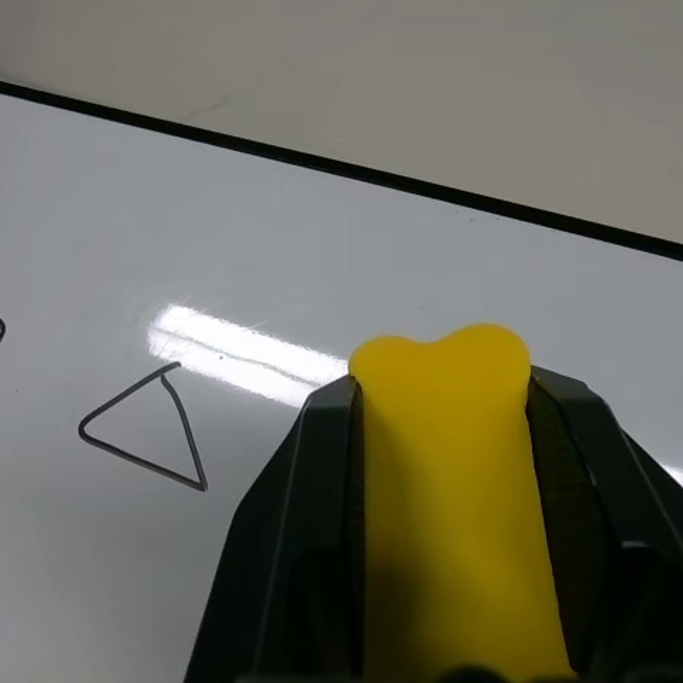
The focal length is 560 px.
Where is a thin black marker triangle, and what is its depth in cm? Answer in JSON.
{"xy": [87, 437], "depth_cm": 15.7}
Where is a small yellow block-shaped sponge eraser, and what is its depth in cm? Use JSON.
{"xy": [457, 562], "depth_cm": 8.3}
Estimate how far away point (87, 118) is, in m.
0.190
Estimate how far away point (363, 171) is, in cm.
17.3
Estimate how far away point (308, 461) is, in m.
0.070
